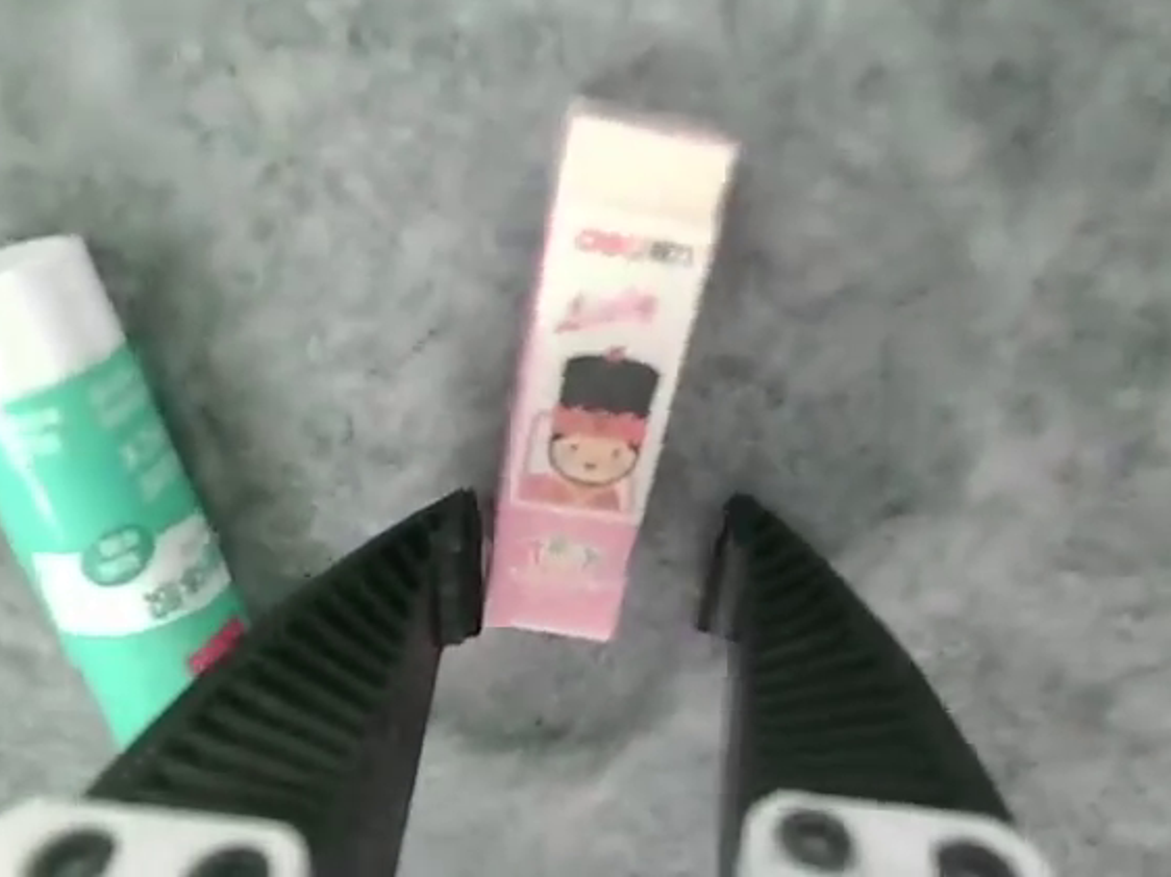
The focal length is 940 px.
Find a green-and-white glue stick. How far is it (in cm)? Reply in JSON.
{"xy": [13, 344], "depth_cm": 10.0}
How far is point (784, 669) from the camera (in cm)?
9.6
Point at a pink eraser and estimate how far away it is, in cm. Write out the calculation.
Pixel: (642, 180)
Endpoints: (522, 360), (672, 394)
Apparent size = √((672 - 522)² + (394 - 360)²) = 154 px
Real size ≈ 1.6 cm
Depth = focal length × real size / apparent size = 940 × 1.6 / 154 = 9.8 cm
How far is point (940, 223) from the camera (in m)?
0.11
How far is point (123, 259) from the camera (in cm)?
11.1
